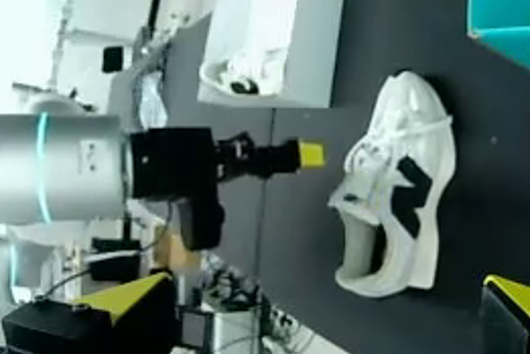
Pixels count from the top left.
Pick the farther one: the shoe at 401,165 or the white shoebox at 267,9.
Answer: The white shoebox
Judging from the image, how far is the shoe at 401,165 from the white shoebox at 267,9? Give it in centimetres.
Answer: About 58.6 cm
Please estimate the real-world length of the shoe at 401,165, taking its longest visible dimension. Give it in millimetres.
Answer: About 276 mm
